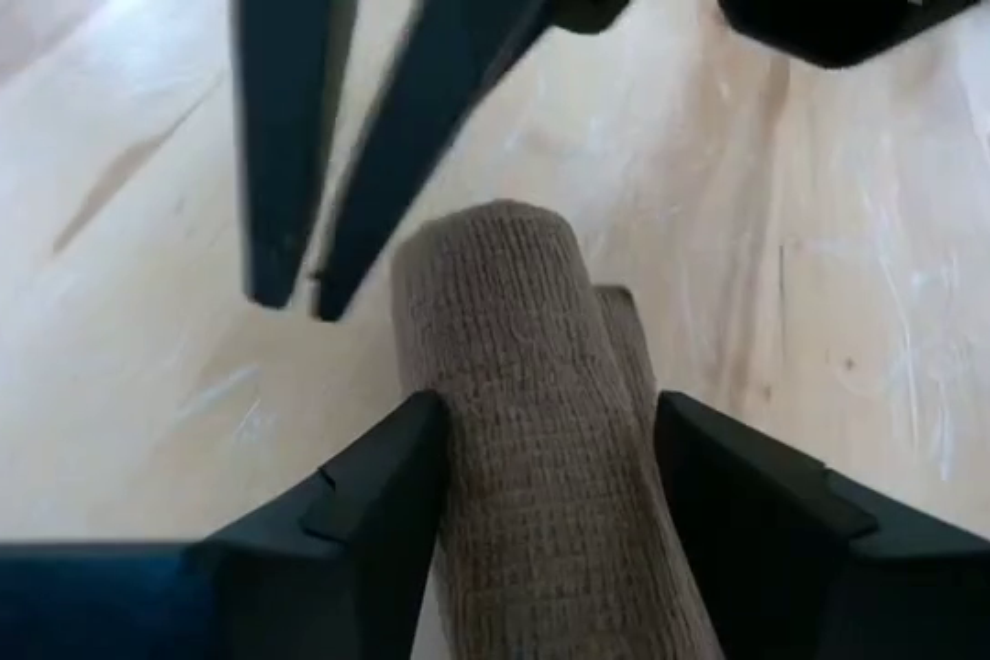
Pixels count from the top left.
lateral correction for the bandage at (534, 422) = 3 mm left
